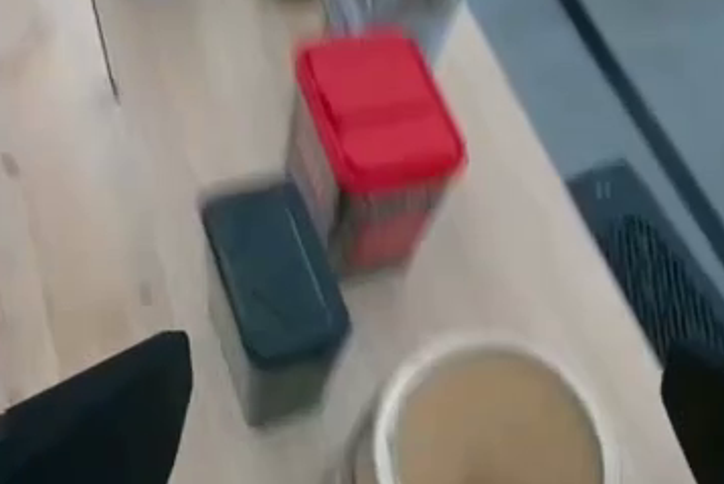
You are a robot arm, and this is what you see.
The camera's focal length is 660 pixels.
In a top-bottom mirrored copy of this photo, which side shows the tan-topped jar, left or right?

right

Cropping away the half of the image with the tan-topped jar, which half would be kept, left or right?

left

